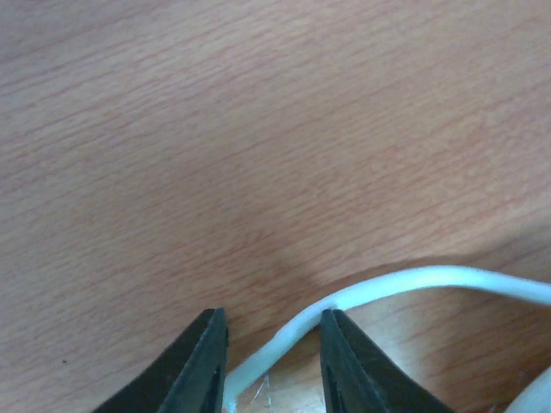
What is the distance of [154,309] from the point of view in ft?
0.314

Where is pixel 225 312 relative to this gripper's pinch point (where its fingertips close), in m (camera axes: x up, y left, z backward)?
(0.004, 0.014, -0.001)

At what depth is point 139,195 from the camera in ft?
0.311

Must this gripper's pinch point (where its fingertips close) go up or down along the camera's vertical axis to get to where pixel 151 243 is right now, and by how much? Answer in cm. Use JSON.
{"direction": "up", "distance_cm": 2.4}

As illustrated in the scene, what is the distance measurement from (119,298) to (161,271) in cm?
1.4

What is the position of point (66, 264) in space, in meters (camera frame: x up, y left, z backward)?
(-0.016, 0.058, -0.095)

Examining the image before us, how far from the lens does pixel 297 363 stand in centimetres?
9.7

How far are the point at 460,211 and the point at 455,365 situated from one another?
45 millimetres

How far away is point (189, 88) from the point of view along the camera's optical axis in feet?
0.309

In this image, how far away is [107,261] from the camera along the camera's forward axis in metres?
0.095

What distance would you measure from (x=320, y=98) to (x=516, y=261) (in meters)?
0.074

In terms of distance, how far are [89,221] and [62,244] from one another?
1.0cm

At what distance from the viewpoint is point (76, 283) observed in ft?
0.312

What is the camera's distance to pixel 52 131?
0.094 m

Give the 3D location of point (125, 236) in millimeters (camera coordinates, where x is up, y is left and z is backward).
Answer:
(-8, 42, -95)

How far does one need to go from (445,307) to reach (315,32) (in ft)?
0.287

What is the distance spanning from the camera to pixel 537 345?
9.8 cm

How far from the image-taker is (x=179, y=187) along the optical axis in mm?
95

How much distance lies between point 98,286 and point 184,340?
0.123 feet

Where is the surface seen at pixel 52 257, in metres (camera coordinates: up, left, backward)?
(-0.014, 0.062, -0.095)

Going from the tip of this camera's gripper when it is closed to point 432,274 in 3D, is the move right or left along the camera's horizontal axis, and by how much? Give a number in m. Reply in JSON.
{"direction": "right", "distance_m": 0.045}

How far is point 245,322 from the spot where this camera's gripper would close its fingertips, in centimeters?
0.9
